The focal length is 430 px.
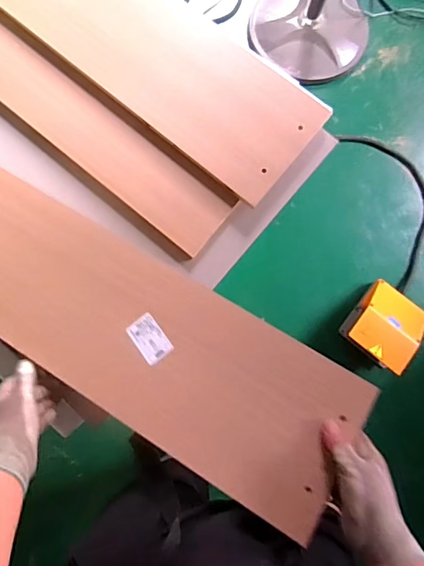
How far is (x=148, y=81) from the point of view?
2.208ft

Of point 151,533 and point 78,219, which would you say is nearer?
point 151,533

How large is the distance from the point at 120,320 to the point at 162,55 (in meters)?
0.433

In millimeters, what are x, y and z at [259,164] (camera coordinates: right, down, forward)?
(74, -188, 672)

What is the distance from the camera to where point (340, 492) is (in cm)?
55.8

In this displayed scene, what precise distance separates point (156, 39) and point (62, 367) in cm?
53.7

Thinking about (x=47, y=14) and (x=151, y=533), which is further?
(x=47, y=14)

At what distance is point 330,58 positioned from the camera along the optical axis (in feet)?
4.720

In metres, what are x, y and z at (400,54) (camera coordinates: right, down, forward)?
(0.644, -0.781, 1.420)

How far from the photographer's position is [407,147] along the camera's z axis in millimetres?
1443

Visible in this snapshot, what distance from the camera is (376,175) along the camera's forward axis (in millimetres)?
1425

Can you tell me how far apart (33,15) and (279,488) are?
2.701 ft

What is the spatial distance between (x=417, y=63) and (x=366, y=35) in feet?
0.651

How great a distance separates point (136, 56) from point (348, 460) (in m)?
0.655

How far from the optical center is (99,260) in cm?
63.1

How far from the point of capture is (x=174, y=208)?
66.9cm

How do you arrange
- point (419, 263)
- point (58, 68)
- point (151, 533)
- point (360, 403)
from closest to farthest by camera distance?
point (151, 533)
point (360, 403)
point (58, 68)
point (419, 263)

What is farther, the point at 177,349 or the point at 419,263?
the point at 419,263

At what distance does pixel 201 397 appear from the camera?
622 millimetres

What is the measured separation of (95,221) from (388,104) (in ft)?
4.062

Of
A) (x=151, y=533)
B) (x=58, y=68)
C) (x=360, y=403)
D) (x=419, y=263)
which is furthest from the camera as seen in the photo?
(x=419, y=263)

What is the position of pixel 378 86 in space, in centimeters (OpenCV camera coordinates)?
(57.9, -68.2, 145.6)

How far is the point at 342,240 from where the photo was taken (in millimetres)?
1451
